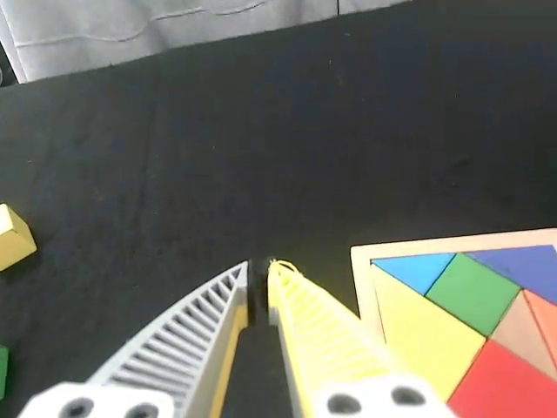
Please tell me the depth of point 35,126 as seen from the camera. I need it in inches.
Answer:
15 in
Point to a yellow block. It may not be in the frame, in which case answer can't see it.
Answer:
13,239
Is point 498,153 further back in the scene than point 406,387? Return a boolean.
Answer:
True
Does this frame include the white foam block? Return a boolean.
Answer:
False
